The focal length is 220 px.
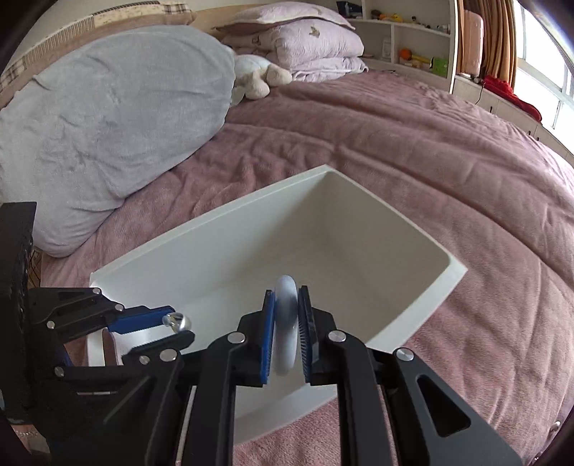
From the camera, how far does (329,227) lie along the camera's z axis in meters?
0.26

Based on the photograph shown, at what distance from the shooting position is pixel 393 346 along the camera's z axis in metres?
0.10

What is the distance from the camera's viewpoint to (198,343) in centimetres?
20.5

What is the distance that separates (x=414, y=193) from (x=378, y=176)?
0.219 feet

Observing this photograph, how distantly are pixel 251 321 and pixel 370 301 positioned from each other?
163mm

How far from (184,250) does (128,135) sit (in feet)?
0.92

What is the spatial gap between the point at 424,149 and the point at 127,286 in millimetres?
511

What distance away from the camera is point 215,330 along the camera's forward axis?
214 millimetres

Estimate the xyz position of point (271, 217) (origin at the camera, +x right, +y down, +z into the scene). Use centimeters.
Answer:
(-1.5, -2.2, 22.8)

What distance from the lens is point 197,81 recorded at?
1.080 feet

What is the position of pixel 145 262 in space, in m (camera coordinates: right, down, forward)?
(-0.133, 0.023, 0.178)

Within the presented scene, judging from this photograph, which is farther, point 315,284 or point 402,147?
point 402,147

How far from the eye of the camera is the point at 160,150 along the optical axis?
37.2 cm

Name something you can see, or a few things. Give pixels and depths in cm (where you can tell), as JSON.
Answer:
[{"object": "large grey pillow", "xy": [108, 118]}, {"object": "plush toy", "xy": [255, 77], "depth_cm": 62.2}, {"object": "pale jade bangle", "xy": [285, 323]}]

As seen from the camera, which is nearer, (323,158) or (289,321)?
(289,321)

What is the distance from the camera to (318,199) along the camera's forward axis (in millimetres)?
245

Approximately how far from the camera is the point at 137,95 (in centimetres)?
25.3

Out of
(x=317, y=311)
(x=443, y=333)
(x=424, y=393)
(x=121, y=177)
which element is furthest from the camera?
(x=121, y=177)
